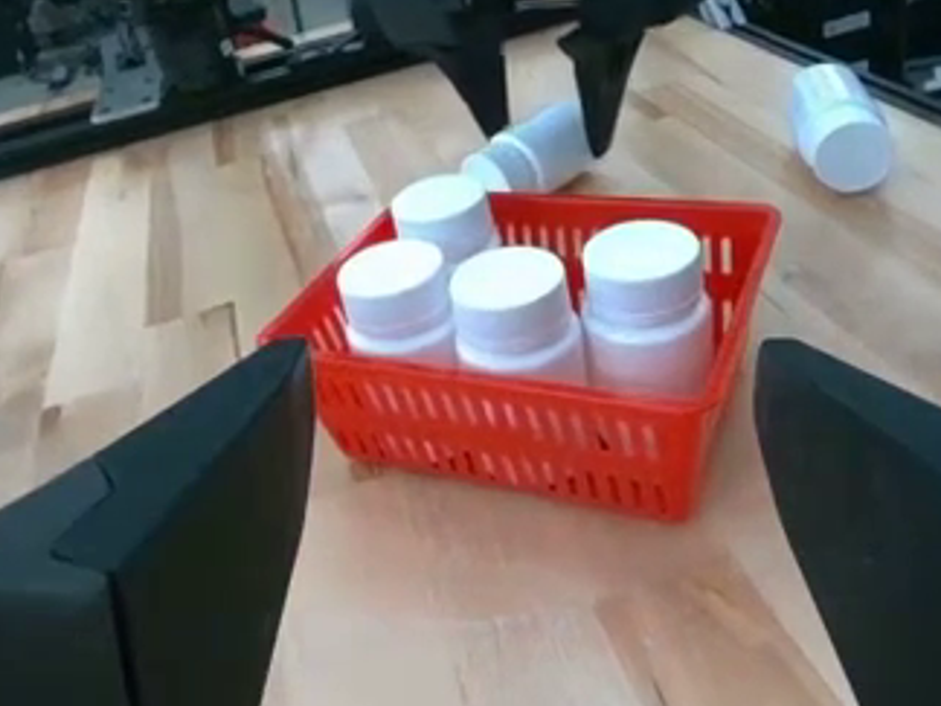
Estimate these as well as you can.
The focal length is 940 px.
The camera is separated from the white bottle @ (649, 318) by 279 mm.
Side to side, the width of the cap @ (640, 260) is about 34 mm.
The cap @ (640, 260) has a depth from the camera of 281 mm.
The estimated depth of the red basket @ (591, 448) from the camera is 274 mm.
